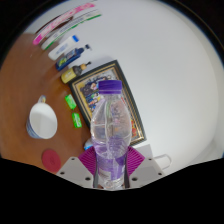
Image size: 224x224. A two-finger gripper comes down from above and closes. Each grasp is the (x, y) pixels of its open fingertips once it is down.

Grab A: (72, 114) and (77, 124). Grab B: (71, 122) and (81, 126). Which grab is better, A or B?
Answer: B

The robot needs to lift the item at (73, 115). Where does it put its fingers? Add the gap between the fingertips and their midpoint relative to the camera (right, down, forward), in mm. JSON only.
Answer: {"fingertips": [[72, 113], [76, 128]], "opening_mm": 90, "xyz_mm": [-212, 52, 447]}

